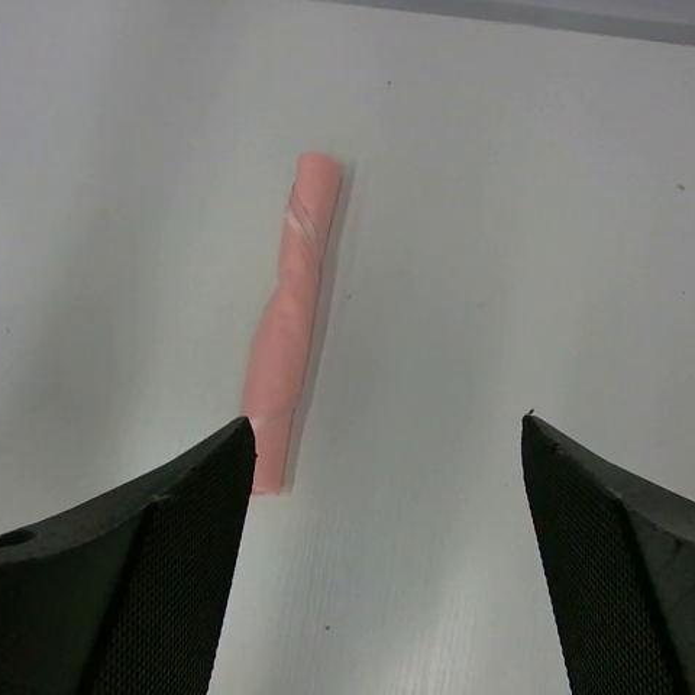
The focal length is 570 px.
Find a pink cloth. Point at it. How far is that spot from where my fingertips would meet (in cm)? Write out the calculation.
Where the fingertips would meet: at (385, 428), depth: about 14.9 cm
Pink cloth: at (277, 361), depth: about 41.2 cm
Forward = object depth - fingertip depth = 41.2 - 14.9 = 26.3 cm
Right of the fingertips: about -8.2 cm
Down from the fingertips: about -1.2 cm
Distance = sqrt(forward^2 + right^2 + down^2) = sqrt(26.3^2 + (-8.2)^2 + (-1.2)^2) = 27.6 cm
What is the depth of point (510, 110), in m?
0.484
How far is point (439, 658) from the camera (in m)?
0.395
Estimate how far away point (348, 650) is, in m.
0.398
